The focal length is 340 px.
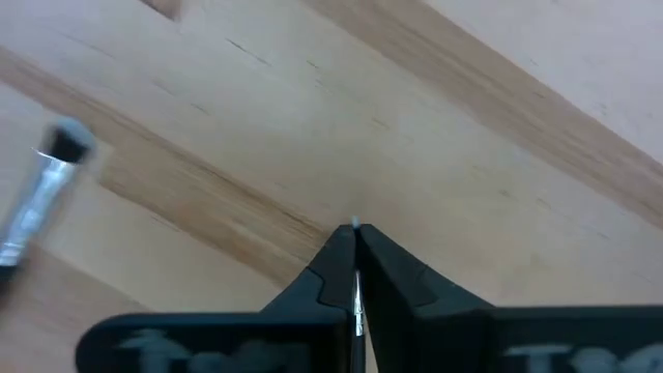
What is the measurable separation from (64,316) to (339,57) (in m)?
0.133

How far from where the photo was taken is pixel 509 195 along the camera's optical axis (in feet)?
0.357

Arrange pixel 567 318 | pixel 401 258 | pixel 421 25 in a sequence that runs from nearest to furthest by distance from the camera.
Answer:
1. pixel 567 318
2. pixel 401 258
3. pixel 421 25

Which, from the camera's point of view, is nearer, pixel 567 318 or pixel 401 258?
pixel 567 318

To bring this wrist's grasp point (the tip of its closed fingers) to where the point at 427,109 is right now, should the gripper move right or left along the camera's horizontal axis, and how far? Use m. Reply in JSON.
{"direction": "right", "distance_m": 0.020}

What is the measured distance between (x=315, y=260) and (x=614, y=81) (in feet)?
0.345

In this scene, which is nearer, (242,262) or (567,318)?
(567,318)

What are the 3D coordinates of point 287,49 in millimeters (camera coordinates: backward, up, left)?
(-102, 41, 13)

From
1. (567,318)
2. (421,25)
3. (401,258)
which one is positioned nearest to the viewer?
(567,318)

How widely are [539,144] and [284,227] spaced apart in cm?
8.6

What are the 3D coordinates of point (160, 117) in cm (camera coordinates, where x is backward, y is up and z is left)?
(-10.7, 2.1, 5.4)

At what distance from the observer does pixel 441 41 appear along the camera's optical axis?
0.101 metres

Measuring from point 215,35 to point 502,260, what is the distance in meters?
0.117

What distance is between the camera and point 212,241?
114mm

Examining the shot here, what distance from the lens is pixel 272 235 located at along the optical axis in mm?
113

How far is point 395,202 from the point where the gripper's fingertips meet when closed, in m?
0.017

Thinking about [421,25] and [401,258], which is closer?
[401,258]

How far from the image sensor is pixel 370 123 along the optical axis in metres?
0.106

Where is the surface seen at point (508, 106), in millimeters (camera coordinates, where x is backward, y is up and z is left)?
(-104, 24, -55)

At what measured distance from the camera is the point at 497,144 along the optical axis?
0.347 feet

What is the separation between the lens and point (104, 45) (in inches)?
4.07

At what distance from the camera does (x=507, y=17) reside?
0.325 ft

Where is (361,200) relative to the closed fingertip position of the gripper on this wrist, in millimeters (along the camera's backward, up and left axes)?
(-1, 13, 0)

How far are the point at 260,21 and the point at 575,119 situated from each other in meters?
0.102

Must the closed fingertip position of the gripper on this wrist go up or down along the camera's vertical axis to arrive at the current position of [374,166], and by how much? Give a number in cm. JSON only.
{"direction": "up", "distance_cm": 2.4}

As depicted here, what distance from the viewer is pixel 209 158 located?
4.29 inches
